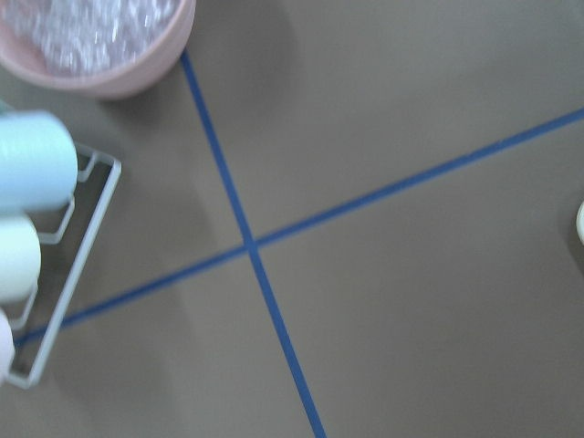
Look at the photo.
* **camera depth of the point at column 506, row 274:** 402 millimetres
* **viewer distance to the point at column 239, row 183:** 425 millimetres
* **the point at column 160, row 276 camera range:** 421 millimetres
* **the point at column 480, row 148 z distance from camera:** 415 millimetres
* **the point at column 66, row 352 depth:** 418 millimetres
